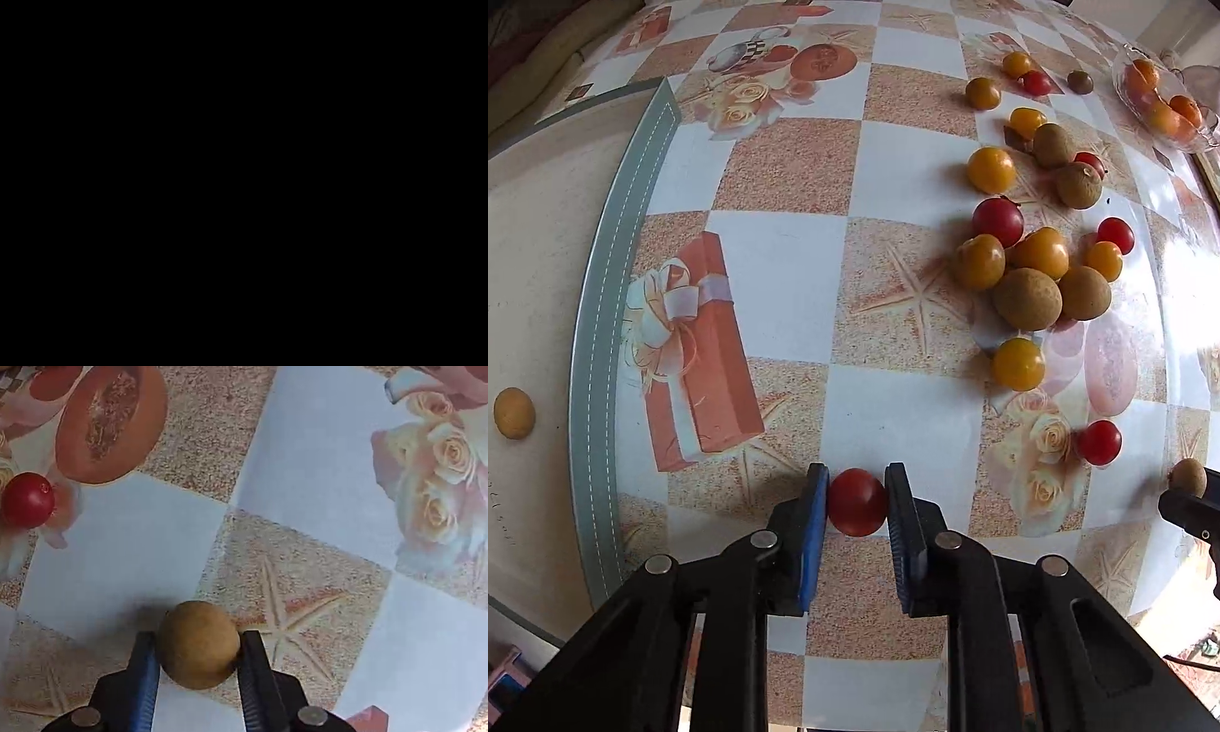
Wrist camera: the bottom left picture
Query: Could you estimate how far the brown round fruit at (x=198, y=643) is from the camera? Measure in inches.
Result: About 4.3 inches.
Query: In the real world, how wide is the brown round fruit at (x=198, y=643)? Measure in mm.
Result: Something like 25 millimeters.
